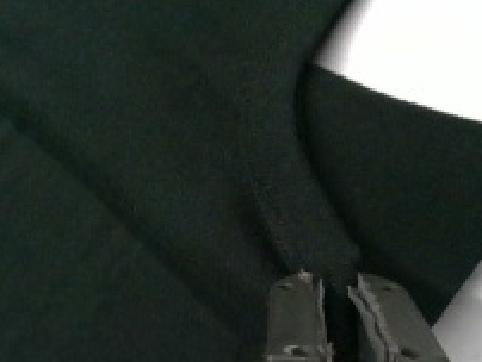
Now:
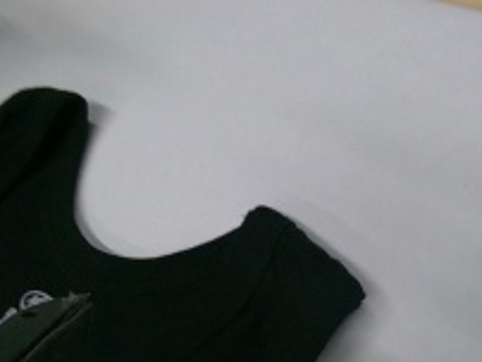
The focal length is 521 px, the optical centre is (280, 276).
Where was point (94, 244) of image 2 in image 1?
out of view
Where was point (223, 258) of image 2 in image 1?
out of view
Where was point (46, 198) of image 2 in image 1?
out of view
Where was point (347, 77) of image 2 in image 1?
out of view
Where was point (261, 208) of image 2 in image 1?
out of view
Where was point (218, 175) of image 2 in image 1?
out of view
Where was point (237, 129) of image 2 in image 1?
out of view
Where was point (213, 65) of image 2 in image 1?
out of view
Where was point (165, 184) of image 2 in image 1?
out of view
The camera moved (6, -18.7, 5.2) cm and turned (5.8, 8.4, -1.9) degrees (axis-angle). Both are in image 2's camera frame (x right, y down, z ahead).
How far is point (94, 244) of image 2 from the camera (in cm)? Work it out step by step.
Match in image 1: out of view, so can't triangulate
Estimated depth ≈ 20.4 cm
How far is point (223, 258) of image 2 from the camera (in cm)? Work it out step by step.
Match in image 1: out of view, so can't triangulate
Estimated depth ≈ 18.2 cm
